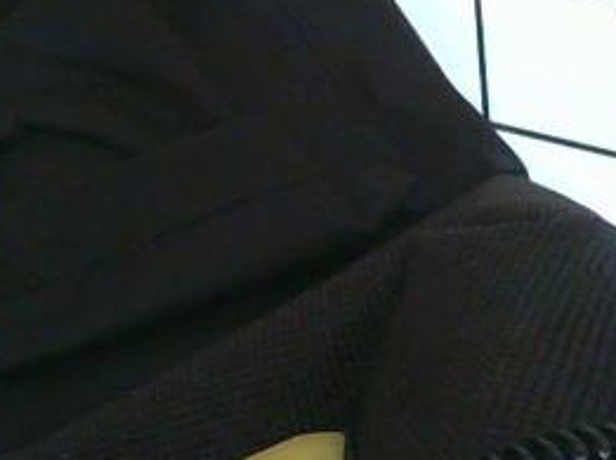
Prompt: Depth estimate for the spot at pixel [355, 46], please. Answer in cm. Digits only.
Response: 36.4

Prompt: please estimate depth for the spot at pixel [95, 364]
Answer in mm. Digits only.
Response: 306

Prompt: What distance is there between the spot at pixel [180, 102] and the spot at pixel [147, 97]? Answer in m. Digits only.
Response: 0.012

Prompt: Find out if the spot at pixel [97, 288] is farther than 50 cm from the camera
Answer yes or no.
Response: No.

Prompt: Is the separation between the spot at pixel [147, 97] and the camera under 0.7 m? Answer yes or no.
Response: Yes.

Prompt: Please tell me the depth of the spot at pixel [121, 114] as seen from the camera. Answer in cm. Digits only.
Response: 33.8

